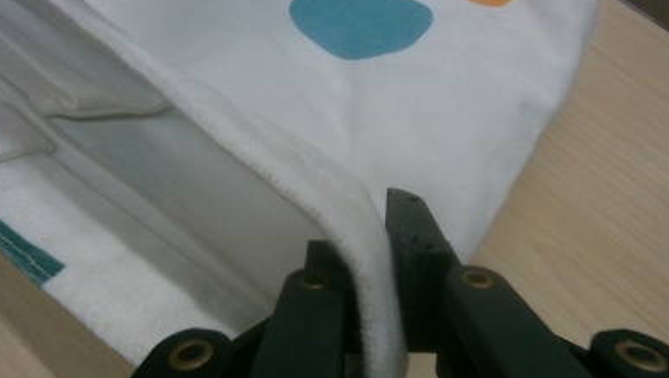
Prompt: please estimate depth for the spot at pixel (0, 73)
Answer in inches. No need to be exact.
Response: 6 in

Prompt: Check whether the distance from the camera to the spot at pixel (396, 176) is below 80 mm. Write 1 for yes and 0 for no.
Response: 0

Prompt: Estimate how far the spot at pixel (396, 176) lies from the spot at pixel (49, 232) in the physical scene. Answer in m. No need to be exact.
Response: 0.13 m

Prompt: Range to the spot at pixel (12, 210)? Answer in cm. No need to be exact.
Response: 11 cm

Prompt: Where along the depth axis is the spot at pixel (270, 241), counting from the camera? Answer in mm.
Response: 133 mm

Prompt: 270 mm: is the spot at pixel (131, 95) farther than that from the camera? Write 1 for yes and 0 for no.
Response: 0

